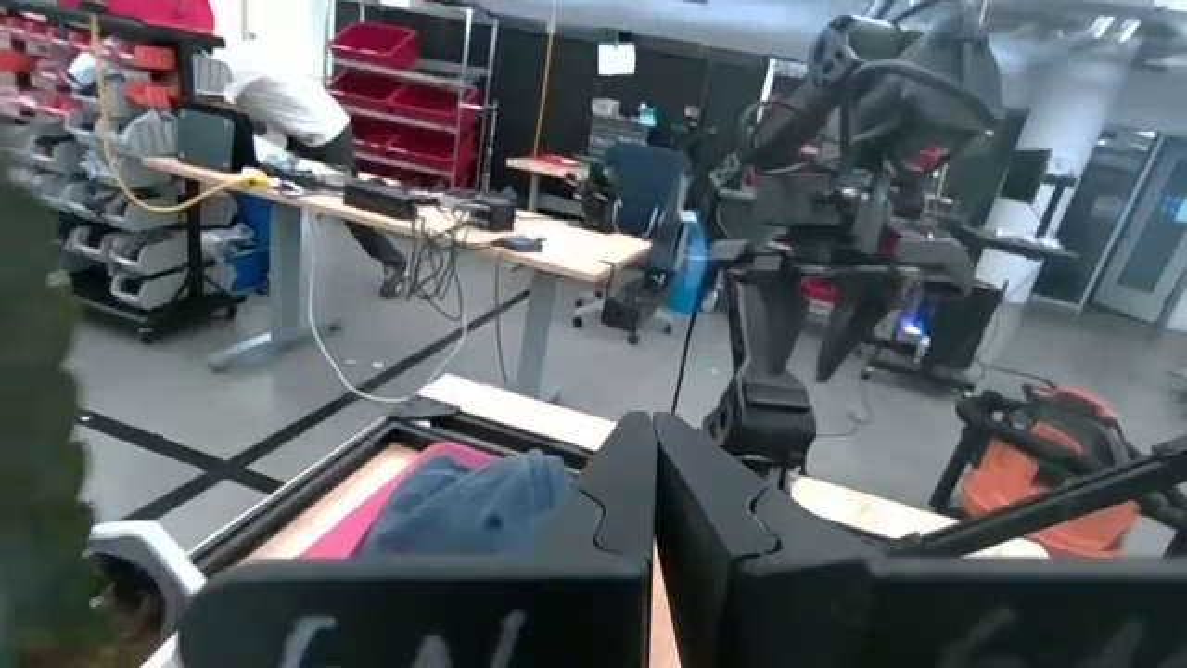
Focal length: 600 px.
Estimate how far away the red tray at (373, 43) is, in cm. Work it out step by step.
Actual size ≈ 66.5 cm
Opposite edges: (337, 37), (415, 50)
Size in pixels = √((415 − 337)² + (50 − 37)²) = 79 px
Distance = focal length × actual size ÷ size in pixels = 600 × 66.5 ÷ 79 = 505.1 cm
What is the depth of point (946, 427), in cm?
339.4
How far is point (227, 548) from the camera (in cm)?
45.0
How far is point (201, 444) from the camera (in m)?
2.05
